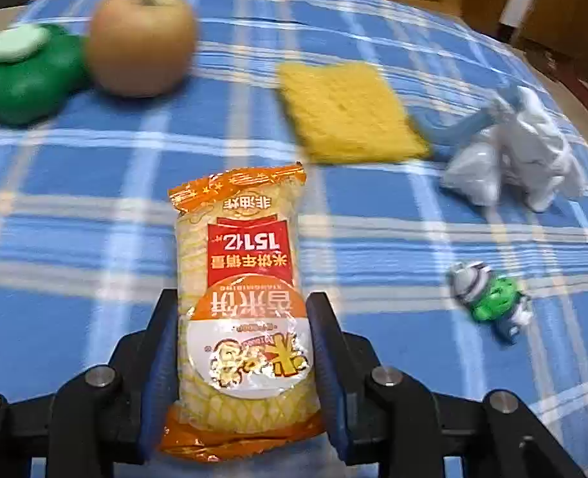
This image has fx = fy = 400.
What's farther from the viewpoint: pixel <83, 326> or pixel <502, 117>? pixel <502, 117>
between pixel <503, 363> and pixel <80, 79> which is further from camera pixel <80, 79>
I need the actual distance from pixel <83, 326> to pixel <502, 117>, not the on-screen one. [centimeters] Round it. 22
How far does pixel <261, 221> lie from the point of view of this shot? [centimeters] Round it. 12
How far from the camera would you say pixel <213, 469> is? [centimeters] Round it. 12
How far off is pixel <324, 464> from whoever took this picture? [centimeters] Round it. 12
